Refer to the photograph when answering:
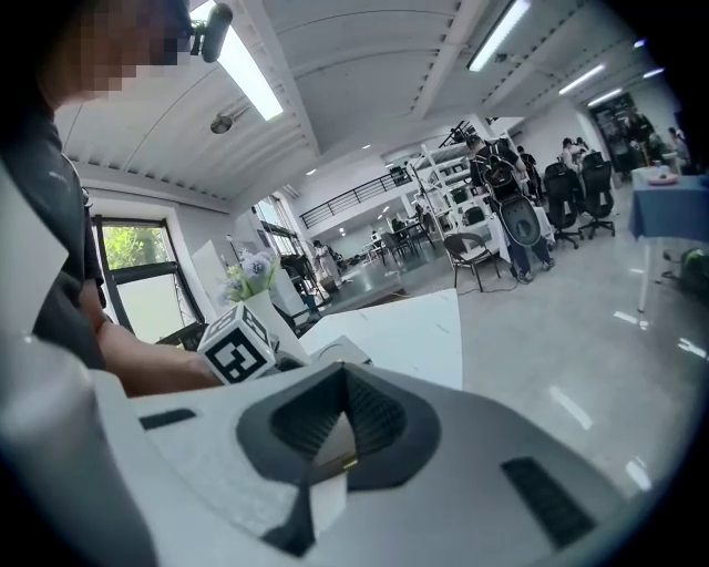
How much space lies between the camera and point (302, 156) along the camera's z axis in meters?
2.321

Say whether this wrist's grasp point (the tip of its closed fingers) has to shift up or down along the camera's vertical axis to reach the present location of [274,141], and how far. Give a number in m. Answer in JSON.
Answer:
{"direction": "up", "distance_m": 1.989}

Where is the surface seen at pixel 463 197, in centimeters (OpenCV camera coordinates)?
(182.6, -136.0, 222.2)

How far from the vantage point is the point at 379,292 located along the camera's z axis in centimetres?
268.0

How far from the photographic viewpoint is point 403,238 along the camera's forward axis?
3829mm

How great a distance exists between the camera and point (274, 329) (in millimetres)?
378

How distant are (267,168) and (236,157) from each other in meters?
0.653

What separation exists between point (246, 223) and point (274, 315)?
3617mm

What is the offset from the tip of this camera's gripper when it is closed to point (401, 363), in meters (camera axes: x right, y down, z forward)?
(0.135, 0.149, 0.274)

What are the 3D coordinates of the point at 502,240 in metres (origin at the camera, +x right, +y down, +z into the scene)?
(1.838, -0.499, 1.578)

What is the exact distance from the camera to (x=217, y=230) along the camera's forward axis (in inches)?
86.34

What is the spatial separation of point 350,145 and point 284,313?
2.761 meters

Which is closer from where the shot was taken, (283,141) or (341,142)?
(283,141)

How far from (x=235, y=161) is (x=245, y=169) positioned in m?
0.289

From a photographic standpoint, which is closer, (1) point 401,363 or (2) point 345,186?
(1) point 401,363

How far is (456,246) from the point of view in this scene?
2042mm

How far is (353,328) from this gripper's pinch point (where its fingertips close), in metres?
0.604

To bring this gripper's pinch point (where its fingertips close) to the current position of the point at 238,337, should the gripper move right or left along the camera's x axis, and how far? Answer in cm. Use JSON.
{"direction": "left", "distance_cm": 11.4}

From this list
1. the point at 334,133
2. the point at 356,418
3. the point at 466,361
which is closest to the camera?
the point at 356,418

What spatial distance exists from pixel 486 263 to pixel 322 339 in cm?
279.1

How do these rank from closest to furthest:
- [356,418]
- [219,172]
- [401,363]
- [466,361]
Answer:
[356,418] < [401,363] < [466,361] < [219,172]

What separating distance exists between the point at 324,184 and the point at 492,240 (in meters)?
4.016

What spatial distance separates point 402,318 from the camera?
58.6 cm

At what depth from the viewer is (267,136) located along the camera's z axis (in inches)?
64.43

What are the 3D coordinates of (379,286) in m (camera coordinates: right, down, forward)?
(0.508, 0.069, 2.844)

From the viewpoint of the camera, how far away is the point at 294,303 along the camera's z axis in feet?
9.100

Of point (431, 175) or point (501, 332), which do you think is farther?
point (431, 175)
